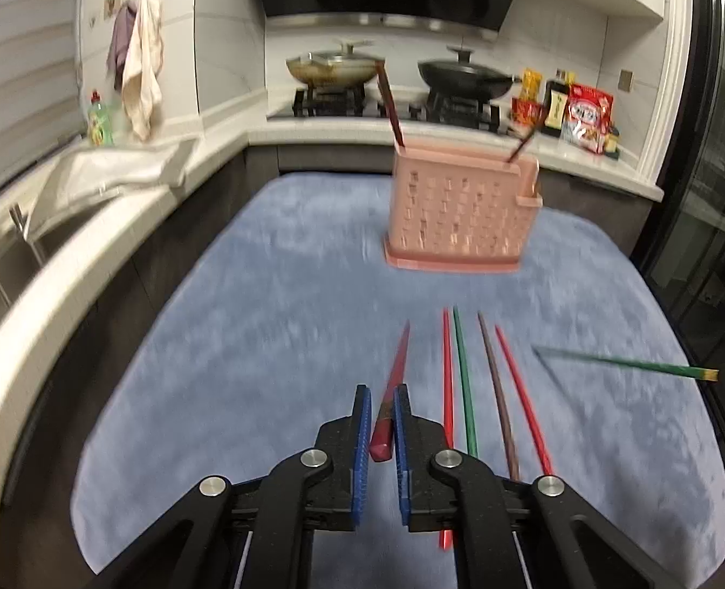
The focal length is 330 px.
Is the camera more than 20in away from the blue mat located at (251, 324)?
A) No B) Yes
A) No
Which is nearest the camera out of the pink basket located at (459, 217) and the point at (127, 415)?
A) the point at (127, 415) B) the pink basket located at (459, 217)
A) the point at (127, 415)
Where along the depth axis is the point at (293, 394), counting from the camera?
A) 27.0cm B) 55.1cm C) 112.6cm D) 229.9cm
A) 27.0cm
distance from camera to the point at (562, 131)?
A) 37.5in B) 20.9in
A) 37.5in
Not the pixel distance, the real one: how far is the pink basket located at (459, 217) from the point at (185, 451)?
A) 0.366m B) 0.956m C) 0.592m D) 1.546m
A) 0.366m
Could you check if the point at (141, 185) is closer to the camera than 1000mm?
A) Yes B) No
A) Yes
